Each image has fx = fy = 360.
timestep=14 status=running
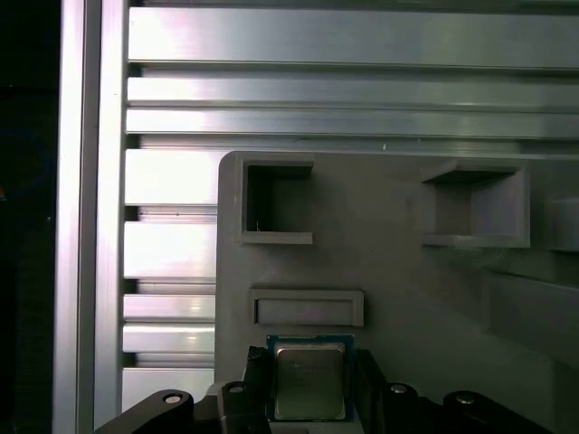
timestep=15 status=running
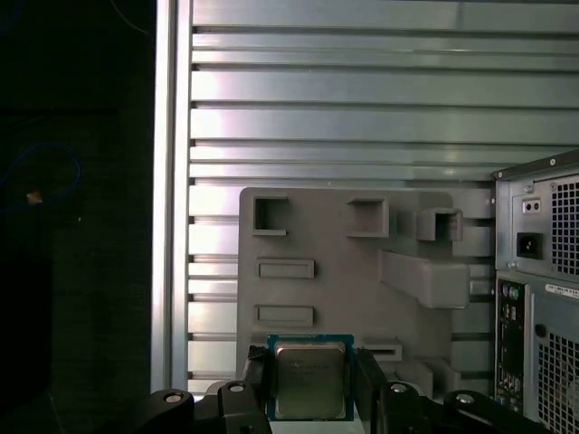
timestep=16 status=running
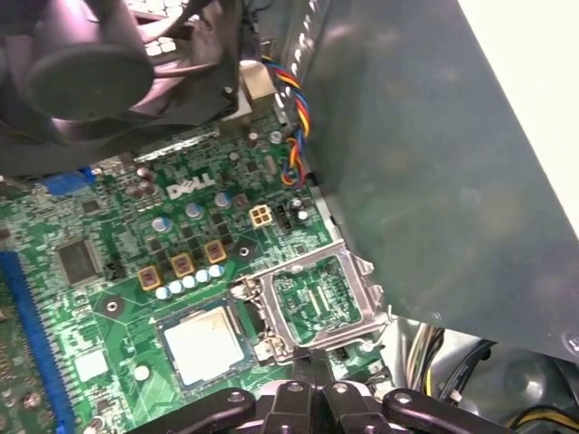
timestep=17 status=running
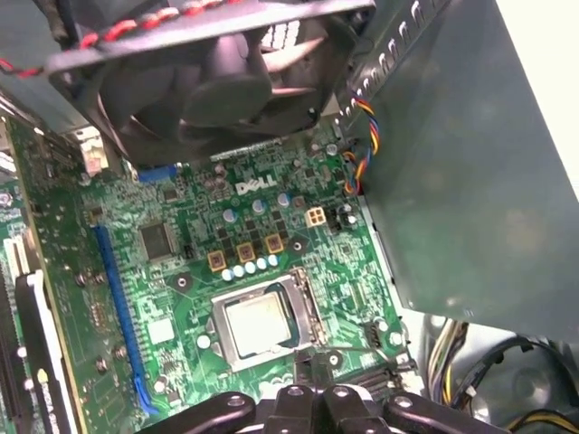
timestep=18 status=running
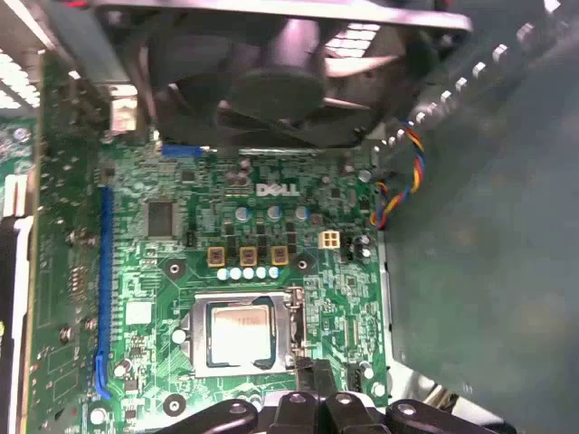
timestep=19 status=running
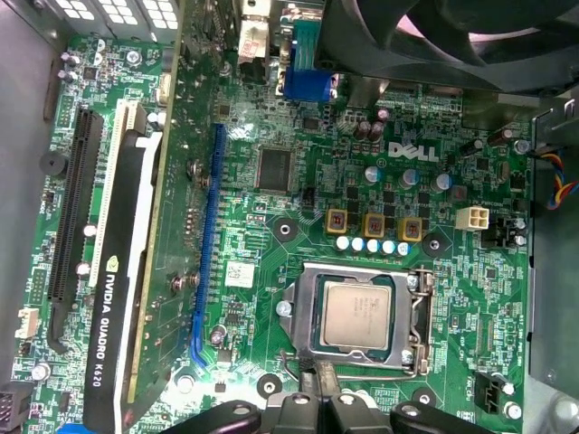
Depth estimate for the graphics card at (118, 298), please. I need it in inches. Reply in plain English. Roughly 4 inches.
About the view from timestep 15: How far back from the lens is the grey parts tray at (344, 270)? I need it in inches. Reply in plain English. I'd estimate 14 inches.
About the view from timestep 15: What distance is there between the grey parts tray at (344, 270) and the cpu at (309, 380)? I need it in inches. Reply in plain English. Approximately 9 inches.
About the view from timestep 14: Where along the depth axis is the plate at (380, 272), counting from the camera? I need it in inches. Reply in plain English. Its depth is about 7 inches.
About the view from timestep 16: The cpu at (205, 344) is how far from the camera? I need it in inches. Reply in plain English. I'd estimate 7 inches.
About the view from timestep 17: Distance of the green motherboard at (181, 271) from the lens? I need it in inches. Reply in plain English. The green motherboard at (181, 271) sits about 9 inches away.
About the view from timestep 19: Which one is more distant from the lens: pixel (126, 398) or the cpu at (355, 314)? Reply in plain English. The cpu at (355, 314), I'd say.
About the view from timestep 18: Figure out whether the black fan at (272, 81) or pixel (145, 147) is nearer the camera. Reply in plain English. The black fan at (272, 81) sits closer.
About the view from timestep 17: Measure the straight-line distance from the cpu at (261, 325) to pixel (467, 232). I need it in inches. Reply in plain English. roughly 5 inches
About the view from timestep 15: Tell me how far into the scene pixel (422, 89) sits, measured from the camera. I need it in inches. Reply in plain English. Looks like 15 inches.
